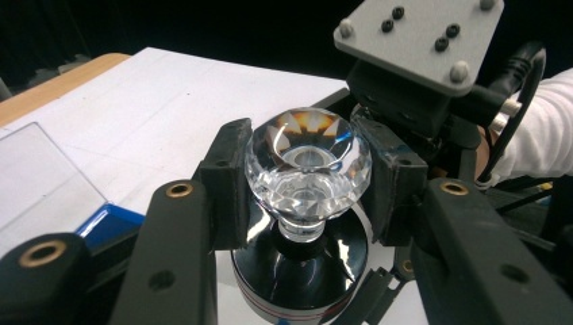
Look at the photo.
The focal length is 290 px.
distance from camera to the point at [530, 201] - 120 cm
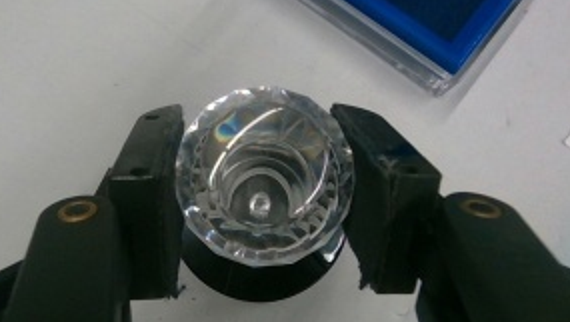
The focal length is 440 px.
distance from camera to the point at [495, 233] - 7 cm
